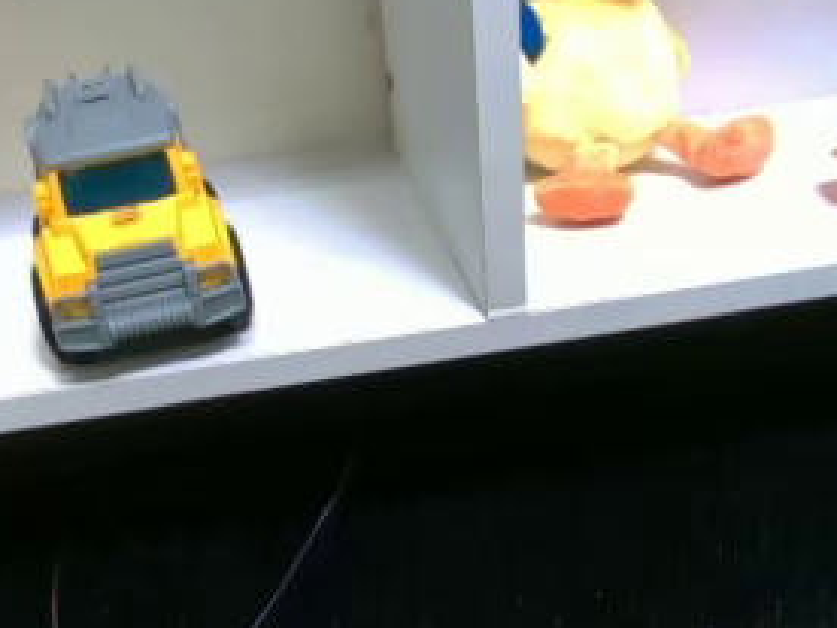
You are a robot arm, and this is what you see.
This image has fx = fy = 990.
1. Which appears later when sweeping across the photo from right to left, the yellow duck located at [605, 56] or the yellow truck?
The yellow truck
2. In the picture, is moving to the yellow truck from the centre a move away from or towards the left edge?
Towards
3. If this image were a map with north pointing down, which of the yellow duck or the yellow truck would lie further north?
The yellow truck
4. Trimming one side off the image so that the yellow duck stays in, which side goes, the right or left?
Left
